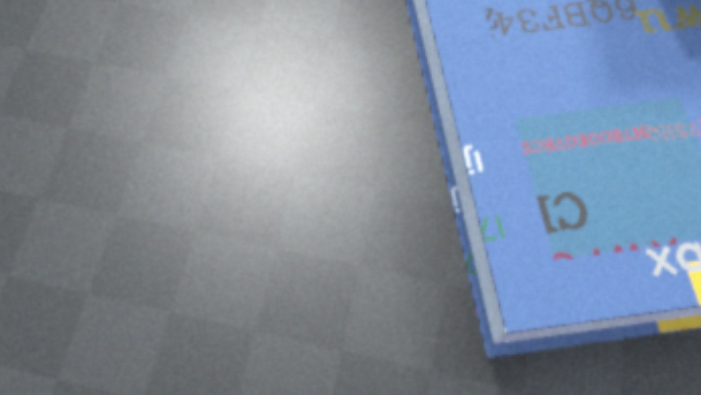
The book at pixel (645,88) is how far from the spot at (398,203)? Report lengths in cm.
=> About 4.8 centimetres.
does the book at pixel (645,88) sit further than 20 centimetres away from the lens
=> Nope
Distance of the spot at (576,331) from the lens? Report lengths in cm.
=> Roughly 14.3 centimetres.
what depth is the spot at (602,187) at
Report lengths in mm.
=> Roughly 135 millimetres.
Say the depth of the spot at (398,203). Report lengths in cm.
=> Roughly 15.3 centimetres from the viewpoint.
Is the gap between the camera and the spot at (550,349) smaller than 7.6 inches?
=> Yep
